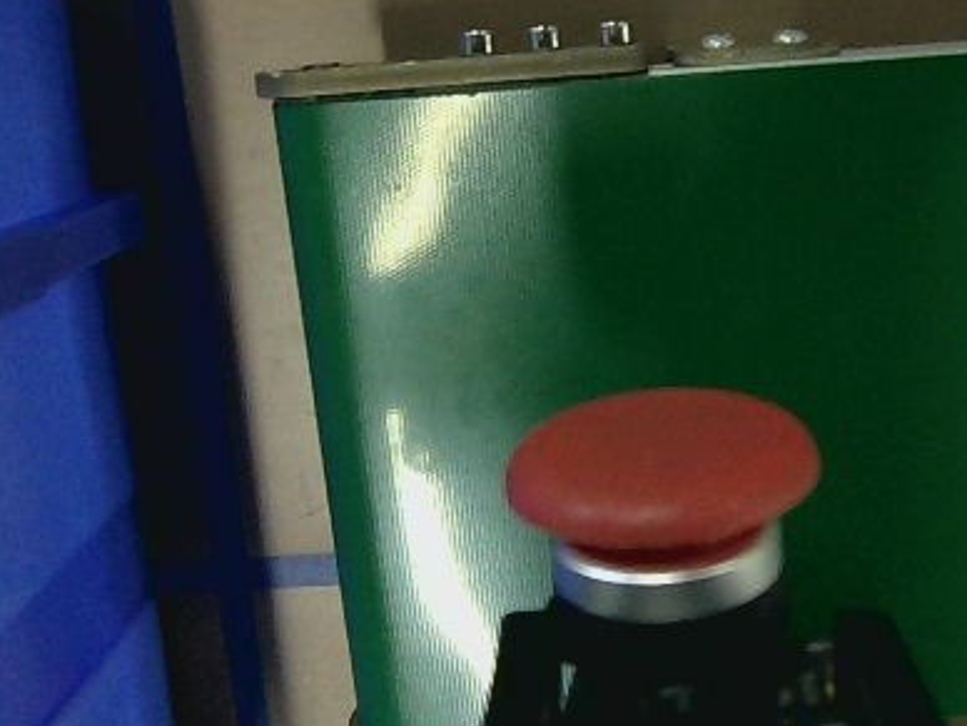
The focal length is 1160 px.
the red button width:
1.5 inches
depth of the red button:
5.5 inches
